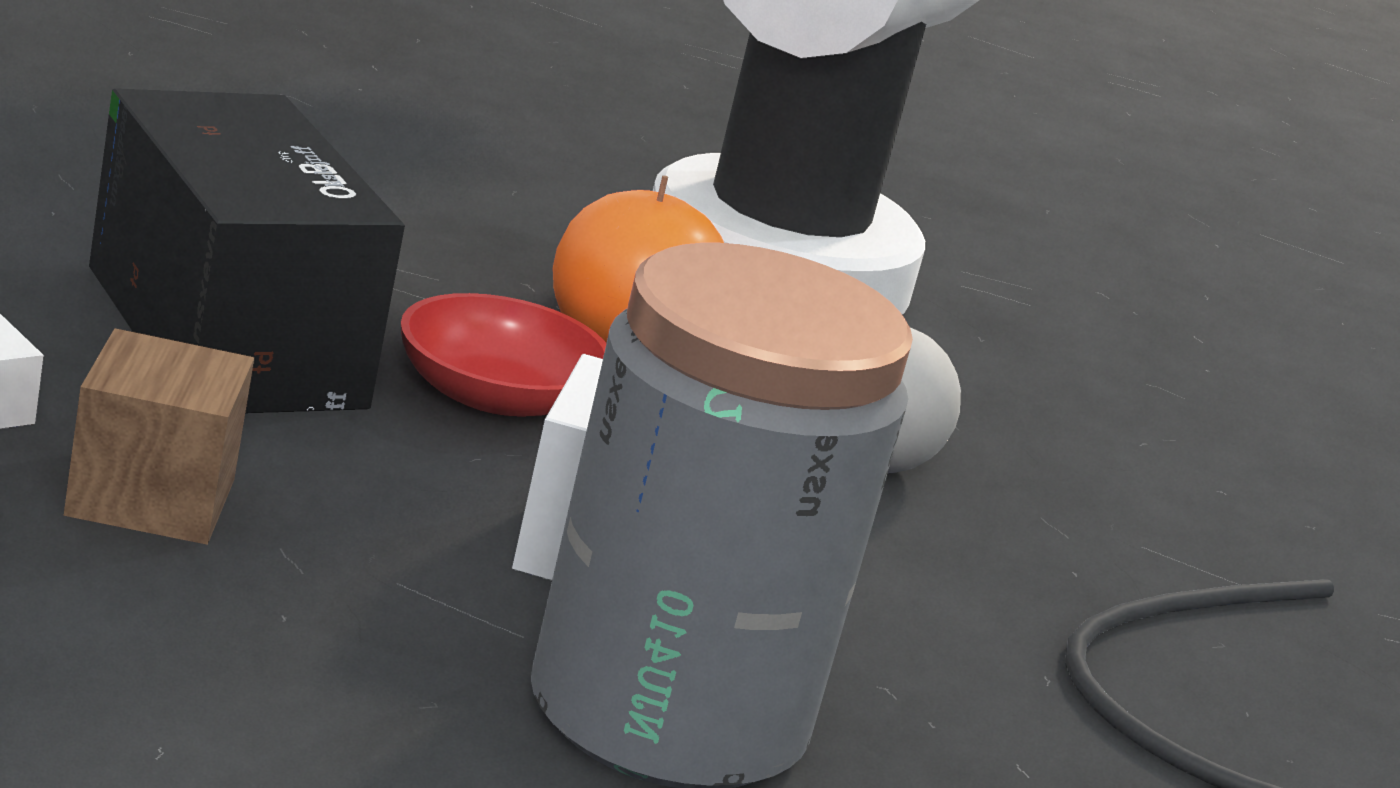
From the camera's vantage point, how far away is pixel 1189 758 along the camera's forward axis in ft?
2.55

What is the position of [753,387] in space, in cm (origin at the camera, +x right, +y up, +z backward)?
(1.4, 0.2, -65.3)

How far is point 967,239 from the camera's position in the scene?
3.911 feet

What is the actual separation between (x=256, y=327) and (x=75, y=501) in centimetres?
10.4

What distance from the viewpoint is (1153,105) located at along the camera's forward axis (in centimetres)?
148.6

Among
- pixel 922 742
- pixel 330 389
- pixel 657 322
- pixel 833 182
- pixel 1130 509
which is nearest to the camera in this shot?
pixel 657 322

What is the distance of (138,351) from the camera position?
78.1 centimetres

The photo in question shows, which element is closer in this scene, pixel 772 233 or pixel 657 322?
pixel 657 322

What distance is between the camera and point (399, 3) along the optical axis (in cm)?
133.0

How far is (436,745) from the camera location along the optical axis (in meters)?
0.70

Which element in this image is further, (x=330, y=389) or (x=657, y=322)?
(x=330, y=389)

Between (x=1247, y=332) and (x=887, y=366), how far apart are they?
539 mm

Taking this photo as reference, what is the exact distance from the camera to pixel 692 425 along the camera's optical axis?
65.8cm

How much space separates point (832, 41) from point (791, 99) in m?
0.04

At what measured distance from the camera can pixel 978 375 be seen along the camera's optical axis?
1040 millimetres

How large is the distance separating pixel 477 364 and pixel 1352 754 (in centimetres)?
34.7

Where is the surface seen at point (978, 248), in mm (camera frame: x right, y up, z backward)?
(134, 70, -1184)

